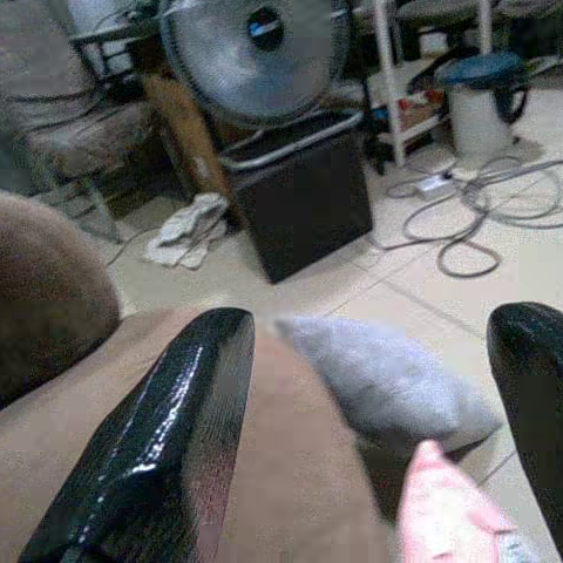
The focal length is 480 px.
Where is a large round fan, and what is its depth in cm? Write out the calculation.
Location: (258, 61)
Edge pixels: (171, 63), (343, 63)
Size in the image = 343 − 171 = 172 px
Actual size ≈ 43.7 cm
Depth = focal length × actual size / size in the image = 480 × 43.7 / 172 = 122.0 cm
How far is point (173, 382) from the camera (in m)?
0.069
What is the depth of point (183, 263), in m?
1.547
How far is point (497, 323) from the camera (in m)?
0.097
